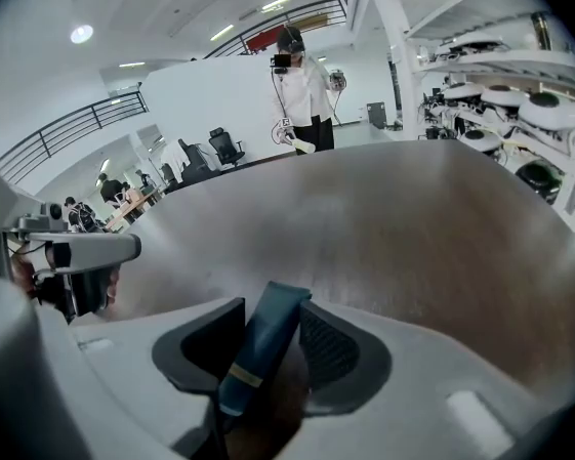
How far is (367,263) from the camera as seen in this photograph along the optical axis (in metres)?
0.122

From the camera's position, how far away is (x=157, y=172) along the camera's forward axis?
3004 mm

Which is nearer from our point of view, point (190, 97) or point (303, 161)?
point (303, 161)

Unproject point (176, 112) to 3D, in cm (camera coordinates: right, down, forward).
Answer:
(-270.0, -293.6, 265.0)

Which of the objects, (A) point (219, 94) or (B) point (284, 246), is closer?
(B) point (284, 246)

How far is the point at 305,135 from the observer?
3.398 ft

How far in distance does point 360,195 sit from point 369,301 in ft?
0.462

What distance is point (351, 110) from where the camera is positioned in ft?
12.688

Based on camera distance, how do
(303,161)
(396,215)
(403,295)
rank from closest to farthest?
(403,295) → (396,215) → (303,161)

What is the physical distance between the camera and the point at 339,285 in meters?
0.116

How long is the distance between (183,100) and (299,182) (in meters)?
4.388

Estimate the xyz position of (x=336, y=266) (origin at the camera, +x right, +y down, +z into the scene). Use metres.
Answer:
(0.042, 0.032, 0.129)

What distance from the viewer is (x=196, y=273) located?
0.168 m

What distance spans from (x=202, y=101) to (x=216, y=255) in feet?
13.443

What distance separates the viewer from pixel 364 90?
3365mm

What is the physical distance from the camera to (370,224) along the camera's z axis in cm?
15.2

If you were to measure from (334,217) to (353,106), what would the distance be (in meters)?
5.560

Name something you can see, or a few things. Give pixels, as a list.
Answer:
- dark teal tube (256, 353)
